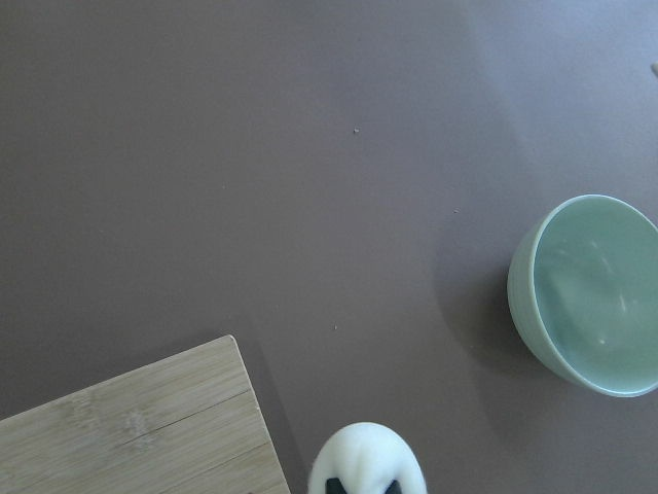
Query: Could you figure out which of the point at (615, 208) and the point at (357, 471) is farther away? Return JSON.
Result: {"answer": "point at (615, 208)"}
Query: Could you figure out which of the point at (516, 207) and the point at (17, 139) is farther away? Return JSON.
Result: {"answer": "point at (516, 207)"}
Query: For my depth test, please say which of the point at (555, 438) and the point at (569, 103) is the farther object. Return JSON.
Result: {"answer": "point at (569, 103)"}
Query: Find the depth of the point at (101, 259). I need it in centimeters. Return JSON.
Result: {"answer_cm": 27.8}
